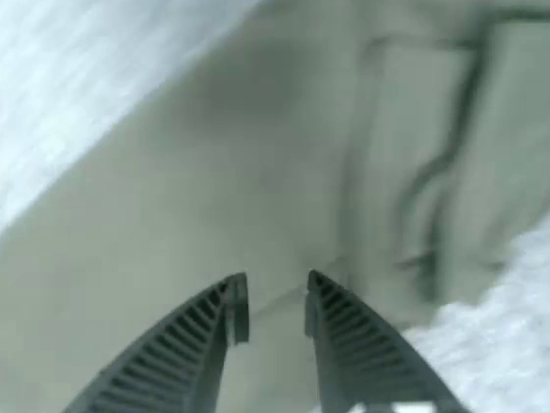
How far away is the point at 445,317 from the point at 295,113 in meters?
0.117

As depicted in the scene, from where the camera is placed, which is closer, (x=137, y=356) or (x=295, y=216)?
(x=137, y=356)

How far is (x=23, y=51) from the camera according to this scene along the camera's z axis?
0.199 metres

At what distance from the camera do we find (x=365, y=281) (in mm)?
207

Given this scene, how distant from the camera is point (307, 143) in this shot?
198 millimetres

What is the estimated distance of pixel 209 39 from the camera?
0.634 ft

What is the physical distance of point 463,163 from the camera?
0.196 meters

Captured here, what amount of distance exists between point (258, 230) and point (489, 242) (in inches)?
4.12

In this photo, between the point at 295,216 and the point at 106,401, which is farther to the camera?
the point at 295,216

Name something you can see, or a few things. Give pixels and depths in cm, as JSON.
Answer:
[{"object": "olive cloth", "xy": [256, 170], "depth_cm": 20.1}]

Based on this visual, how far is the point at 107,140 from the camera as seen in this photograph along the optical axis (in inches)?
7.98

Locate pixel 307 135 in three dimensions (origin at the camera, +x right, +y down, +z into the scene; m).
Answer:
(0.015, -0.032, 0.197)

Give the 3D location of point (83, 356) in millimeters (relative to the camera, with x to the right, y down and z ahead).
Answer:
(-95, 74, 220)

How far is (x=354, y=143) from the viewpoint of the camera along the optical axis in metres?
0.197

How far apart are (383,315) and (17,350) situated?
7.16 inches

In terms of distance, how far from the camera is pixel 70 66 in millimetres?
198

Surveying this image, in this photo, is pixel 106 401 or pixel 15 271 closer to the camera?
pixel 106 401
